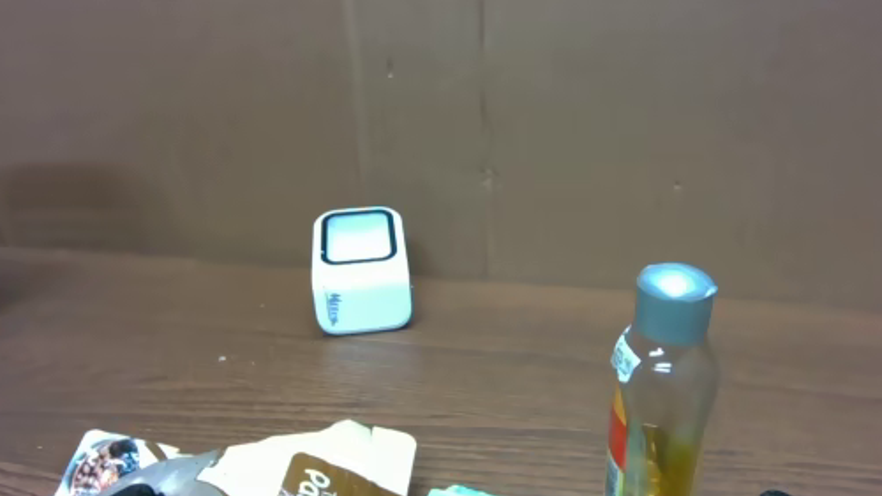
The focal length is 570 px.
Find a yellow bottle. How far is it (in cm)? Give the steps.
Position in the image: (664, 362)
Edge pixels: (611, 413), (706, 421)
Apparent size = √((706 - 611)² + (421 - 413)²) = 95 px
Actual size ≈ 4.1 cm
Depth = focal length × actual size / apparent size = 570 × 4.1 / 95 = 24.6 cm
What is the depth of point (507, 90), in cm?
56.5
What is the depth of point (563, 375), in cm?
47.2
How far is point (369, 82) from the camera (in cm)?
59.9
